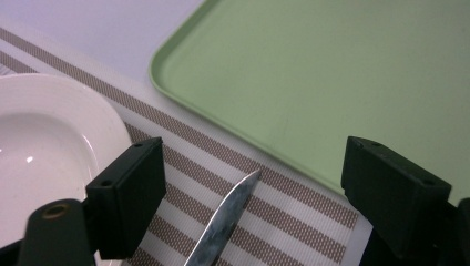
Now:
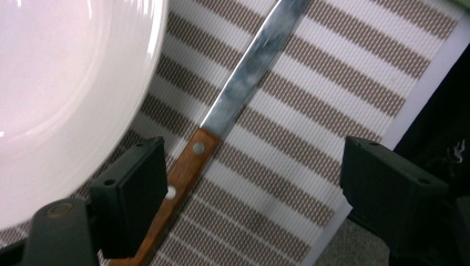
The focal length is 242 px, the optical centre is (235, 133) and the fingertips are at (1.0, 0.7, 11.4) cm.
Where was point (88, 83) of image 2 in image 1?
out of view
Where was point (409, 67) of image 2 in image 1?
[330, 252]
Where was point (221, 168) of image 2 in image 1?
out of view
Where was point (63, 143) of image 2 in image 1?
out of view
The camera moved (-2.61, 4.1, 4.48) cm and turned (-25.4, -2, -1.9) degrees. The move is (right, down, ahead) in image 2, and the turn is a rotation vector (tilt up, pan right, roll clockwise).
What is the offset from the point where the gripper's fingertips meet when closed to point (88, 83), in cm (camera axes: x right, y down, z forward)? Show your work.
Same point in image 1: out of view, so can't triangulate
Depth by eye ≈ 13.5 cm
Right of the camera = (x − centre x) × depth ÷ focal length = (88 − 235) × 13.5 ÷ 242 = -8.2 cm
Down from the camera = (y − centre y) × depth ÷ focal length = (83 − 133) × 13.5 ÷ 242 = -2.8 cm
Offset = (right, down, depth) − fingertips = (-8.2, -2.8, 13.5) − (1.0, 0.7, 11.4) = (-9.2, -3.5, 2.1) cm
Would closing now pinch that exact spot? no
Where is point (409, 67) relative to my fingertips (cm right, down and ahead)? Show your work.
Same point in image 1: (330, 252)
Lens distortion: small
With the camera's turn undone = (330, 252) rotated by (25.4, 2, 1.9) degrees = (327, 140)
Shift in x = 327 − 409 = -82 px
Pixels from centre = 327 − 235 = 92 px
Depth = (focal length × move right − pixels from centre × move ahead) ÷ shift = (242 × (-2.61) − 92 × 4.48) ÷ (-82) = (-631.62 − 412.16) ÷ (-82) = -1043.78 ÷ (-82) = 12.7 cm
Right of the camera ≈ 9.3 cm
Down from the camera ≈ -3.5 cm
Offset = (right, down, depth) − fingertips = (9.3, -3.5, 12.7) − (1.0, 0.7, 11.4) = (8.3, -4.2, 1.3) cm
Would closing now pinch that exact spot? no
